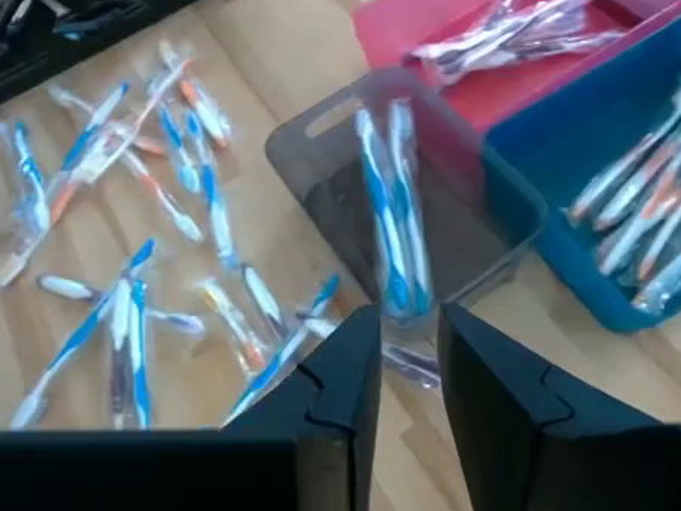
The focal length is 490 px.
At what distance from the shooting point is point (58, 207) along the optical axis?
496 millimetres

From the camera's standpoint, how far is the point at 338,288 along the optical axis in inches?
16.20

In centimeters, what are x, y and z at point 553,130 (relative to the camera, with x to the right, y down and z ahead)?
(18.7, -10.9, 41.6)

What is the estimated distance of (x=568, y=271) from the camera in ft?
1.161

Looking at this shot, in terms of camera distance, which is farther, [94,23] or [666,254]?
[94,23]

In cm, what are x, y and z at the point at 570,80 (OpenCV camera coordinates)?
(18.8, -14.3, 38.5)

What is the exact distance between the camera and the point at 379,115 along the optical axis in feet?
1.368

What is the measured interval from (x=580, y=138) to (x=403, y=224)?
0.193 m

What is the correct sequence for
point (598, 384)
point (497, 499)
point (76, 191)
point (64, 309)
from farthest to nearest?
point (76, 191) → point (64, 309) → point (598, 384) → point (497, 499)

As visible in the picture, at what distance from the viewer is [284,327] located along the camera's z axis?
0.399 meters

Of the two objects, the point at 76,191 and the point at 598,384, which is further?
the point at 76,191

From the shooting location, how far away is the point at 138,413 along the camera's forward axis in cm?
38.8

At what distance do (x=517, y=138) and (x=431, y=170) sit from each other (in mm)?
81

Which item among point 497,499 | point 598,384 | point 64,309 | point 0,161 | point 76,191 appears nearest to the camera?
point 497,499

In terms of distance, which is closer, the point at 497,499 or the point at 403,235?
the point at 497,499

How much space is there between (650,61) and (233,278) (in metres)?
0.412

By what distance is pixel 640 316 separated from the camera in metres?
0.304

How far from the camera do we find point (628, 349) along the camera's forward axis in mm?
347

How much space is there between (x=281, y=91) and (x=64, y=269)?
0.274 meters

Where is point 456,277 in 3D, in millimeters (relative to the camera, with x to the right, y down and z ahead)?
(95, 18, 395)

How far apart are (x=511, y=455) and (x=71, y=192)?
535mm

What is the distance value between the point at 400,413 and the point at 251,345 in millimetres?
130

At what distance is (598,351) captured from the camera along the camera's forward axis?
35.1 cm
